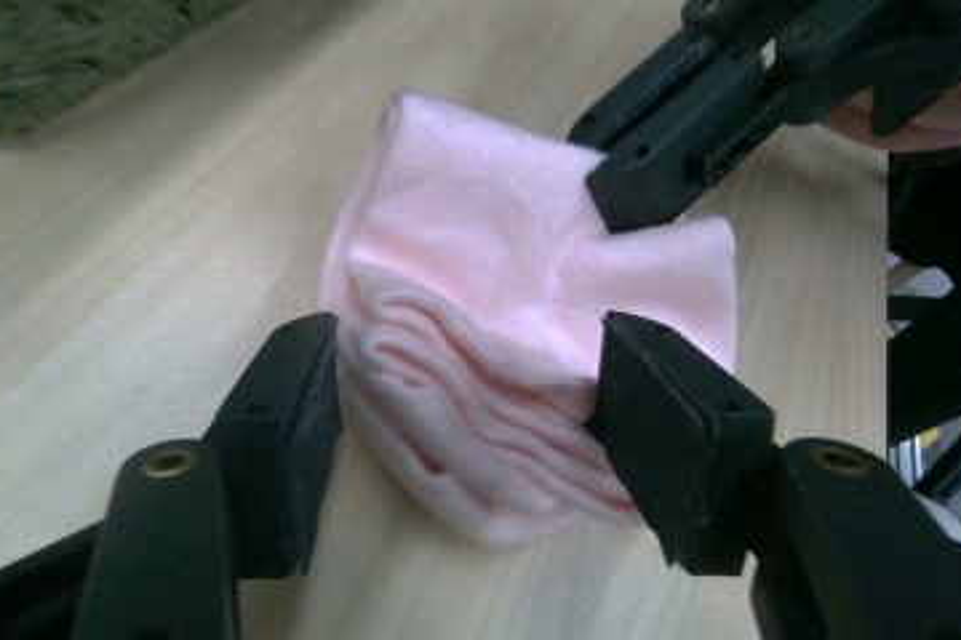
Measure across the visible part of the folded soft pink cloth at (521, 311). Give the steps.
Real size ≈ 7.1 cm
Opposite edges: (421, 503), (585, 189)
Apparent size = sqrt((585 - 421)^2 + (503 - 189)^2) = 354 px
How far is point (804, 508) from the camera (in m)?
0.059
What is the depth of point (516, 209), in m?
0.115
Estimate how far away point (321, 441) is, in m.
0.084
